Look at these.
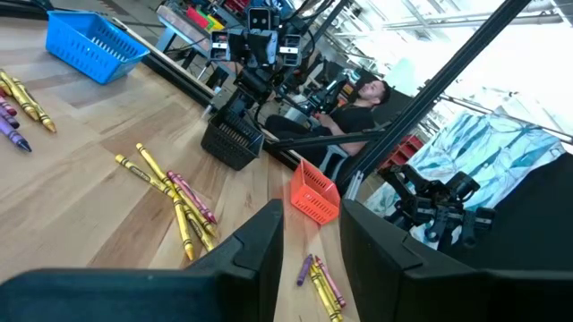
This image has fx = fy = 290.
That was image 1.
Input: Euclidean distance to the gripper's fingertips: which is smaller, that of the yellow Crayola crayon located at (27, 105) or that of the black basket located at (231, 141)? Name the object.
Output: yellow Crayola crayon
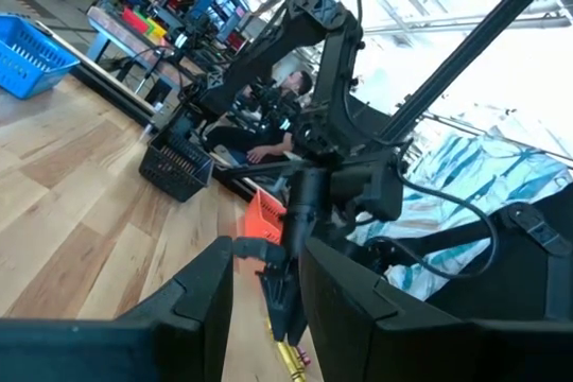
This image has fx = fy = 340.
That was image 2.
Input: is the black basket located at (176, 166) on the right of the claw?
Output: Nope.
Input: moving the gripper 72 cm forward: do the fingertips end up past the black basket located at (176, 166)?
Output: Yep.
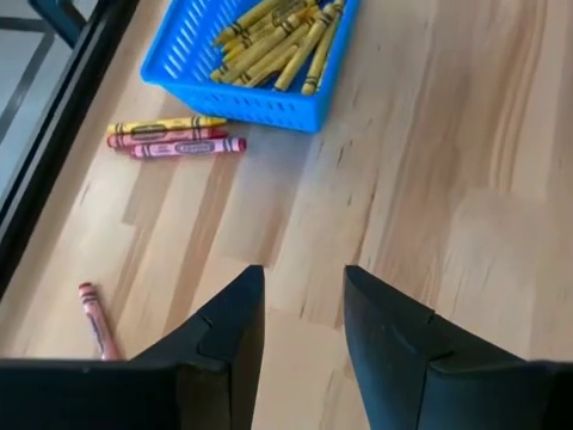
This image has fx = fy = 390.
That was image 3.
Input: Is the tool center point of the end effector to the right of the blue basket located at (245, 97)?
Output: Yep.
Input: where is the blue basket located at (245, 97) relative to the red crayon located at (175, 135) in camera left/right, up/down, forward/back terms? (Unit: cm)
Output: right: 5, up: 1 and back: 6
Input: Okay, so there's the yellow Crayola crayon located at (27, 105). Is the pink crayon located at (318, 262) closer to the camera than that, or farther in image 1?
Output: farther
